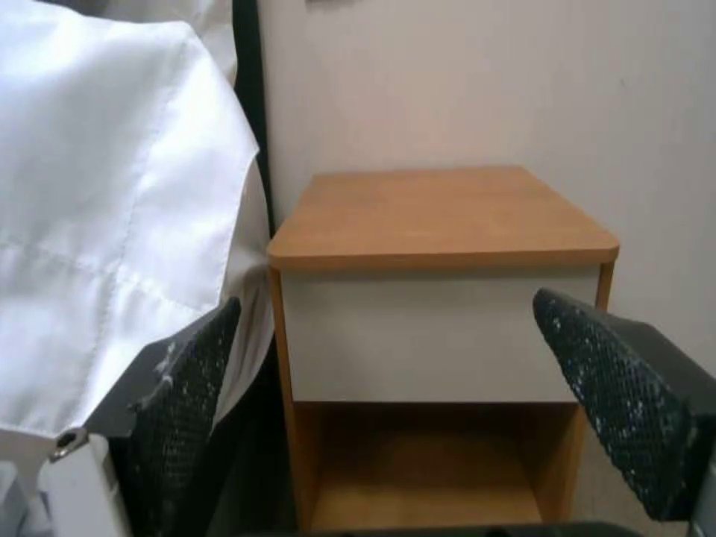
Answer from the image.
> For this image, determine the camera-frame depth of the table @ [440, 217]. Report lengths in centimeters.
49.0 centimeters
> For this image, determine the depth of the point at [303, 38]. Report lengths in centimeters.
65.7 centimeters
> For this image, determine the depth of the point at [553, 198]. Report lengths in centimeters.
52.9 centimeters
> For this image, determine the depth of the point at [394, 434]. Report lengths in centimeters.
73.6 centimeters
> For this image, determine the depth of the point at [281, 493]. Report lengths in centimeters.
71.9 centimeters
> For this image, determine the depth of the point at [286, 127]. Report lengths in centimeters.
70.9 centimeters
